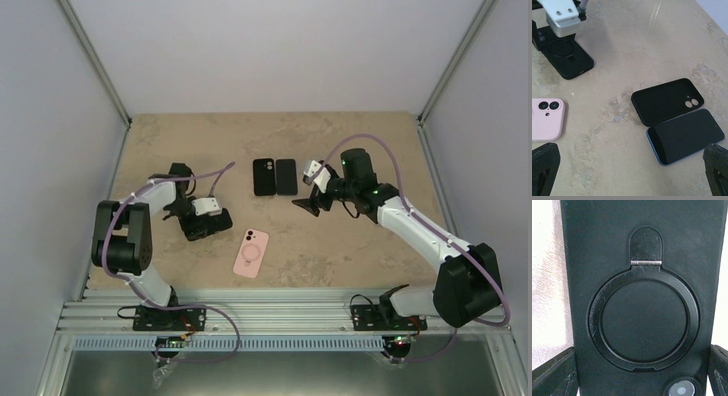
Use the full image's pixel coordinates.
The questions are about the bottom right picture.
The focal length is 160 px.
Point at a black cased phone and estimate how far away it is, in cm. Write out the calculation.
Pixel: (644, 249)
Endpoints: (570, 298), (715, 298)
Apparent size = 715 - 570 = 145 px
Real size ≈ 7.3 cm
Distance = focal length × real size / apparent size = 160 × 7.3 / 145 = 8.1 cm
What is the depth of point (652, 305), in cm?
8.0
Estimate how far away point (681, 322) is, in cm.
8.2
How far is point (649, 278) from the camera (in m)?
0.076
